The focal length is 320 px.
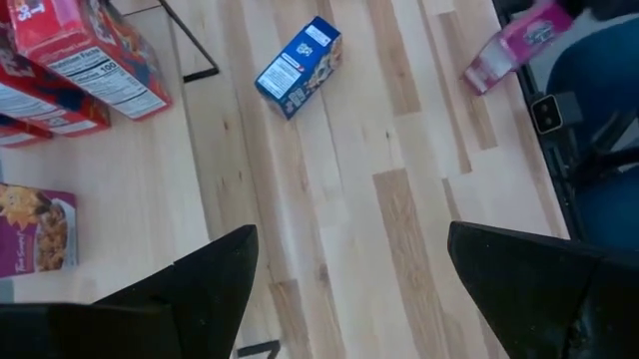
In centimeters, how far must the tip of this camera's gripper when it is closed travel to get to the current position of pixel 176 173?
25.7

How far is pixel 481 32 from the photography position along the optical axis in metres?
0.469

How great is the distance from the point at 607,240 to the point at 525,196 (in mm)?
115

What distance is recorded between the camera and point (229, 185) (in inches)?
18.15

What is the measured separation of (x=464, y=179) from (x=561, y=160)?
0.424 feet

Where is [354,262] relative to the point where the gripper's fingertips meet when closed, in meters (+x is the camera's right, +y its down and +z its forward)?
(0.034, 0.089, 0.326)

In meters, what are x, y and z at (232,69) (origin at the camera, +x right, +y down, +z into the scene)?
(-0.136, -0.171, 0.486)

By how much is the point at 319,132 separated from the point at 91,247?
0.987 feet

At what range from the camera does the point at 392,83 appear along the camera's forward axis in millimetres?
467

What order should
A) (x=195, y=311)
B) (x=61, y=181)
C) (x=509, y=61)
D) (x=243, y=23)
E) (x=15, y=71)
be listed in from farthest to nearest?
1. (x=243, y=23)
2. (x=509, y=61)
3. (x=61, y=181)
4. (x=15, y=71)
5. (x=195, y=311)

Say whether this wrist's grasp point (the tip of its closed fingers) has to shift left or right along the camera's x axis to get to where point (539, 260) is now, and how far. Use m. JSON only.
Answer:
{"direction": "right", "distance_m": 0.037}

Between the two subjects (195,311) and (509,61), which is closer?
(195,311)

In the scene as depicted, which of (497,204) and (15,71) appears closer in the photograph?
(15,71)

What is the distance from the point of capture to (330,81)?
0.474m

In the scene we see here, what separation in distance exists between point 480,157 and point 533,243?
0.407 metres

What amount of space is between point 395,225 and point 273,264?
6.92 inches

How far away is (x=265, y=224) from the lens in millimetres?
451

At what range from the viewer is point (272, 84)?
0.400 meters

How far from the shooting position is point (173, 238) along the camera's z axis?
1.002 feet

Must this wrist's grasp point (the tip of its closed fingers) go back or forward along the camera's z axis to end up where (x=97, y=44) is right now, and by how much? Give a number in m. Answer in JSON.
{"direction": "forward", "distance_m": 0.107}

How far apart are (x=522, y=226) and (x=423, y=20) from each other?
1.070ft

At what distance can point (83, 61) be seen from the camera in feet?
0.731

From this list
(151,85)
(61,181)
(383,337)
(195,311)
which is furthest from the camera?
(383,337)

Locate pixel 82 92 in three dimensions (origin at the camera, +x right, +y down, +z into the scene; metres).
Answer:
(-0.218, -0.082, 0.290)

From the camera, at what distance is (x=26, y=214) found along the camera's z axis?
0.264 m

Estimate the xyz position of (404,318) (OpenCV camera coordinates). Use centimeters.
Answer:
(10.8, 17.9, 42.2)

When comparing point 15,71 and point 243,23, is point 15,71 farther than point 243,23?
No
